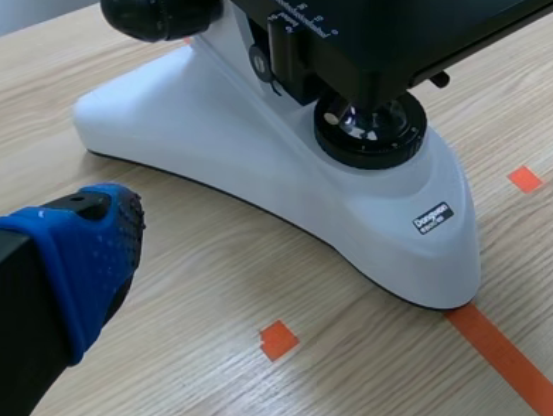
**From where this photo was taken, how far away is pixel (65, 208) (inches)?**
3.9

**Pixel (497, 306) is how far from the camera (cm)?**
33.3

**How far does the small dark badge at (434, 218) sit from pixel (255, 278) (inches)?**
4.7

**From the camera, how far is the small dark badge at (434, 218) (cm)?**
30.7

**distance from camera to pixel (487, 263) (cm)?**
35.3

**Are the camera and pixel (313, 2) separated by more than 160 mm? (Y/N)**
Y.

